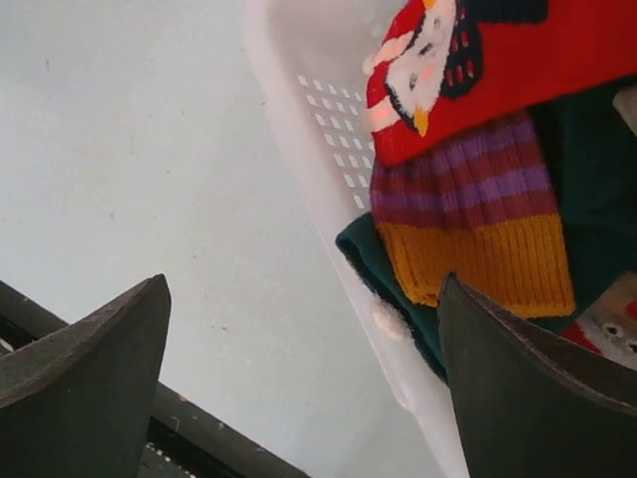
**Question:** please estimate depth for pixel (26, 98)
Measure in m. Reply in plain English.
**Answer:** Along the camera's viewing axis, pixel (26, 98) is 0.420 meters out.

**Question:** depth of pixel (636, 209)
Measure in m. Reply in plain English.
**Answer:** From the lens, pixel (636, 209) is about 0.205 meters away.

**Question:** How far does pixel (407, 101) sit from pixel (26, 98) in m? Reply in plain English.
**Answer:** Pixel (26, 98) and pixel (407, 101) are 0.336 meters apart.

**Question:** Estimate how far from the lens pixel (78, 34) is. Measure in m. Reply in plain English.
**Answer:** The estimated depth of pixel (78, 34) from the camera is 0.405 meters.

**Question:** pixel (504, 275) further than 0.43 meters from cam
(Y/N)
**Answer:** N.

